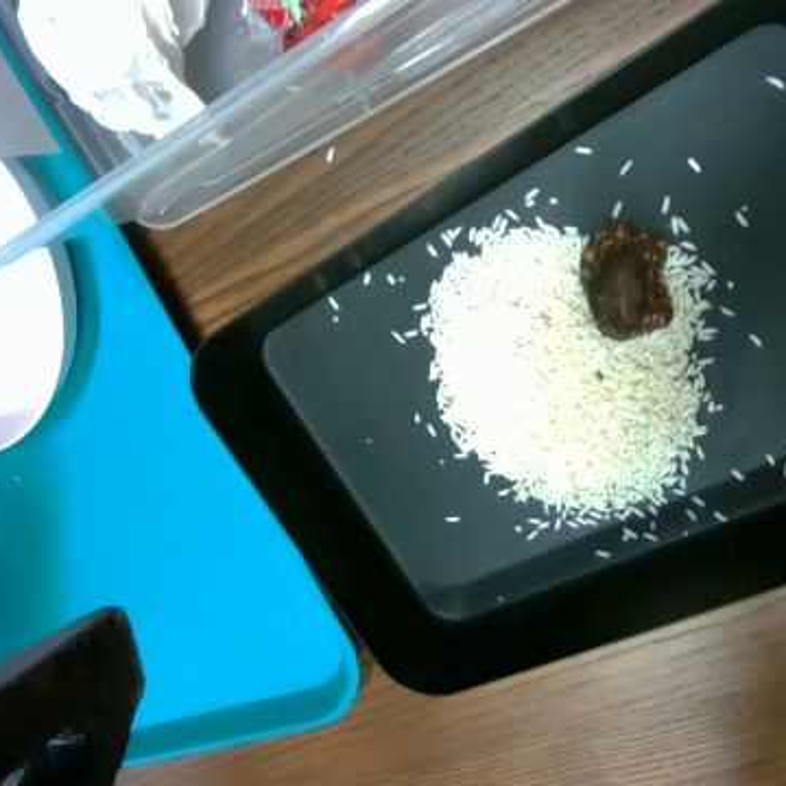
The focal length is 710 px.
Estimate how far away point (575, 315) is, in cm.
27.6
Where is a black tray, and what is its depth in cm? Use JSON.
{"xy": [470, 601], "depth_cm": 34.2}
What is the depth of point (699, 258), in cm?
26.1
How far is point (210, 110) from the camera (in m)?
0.180
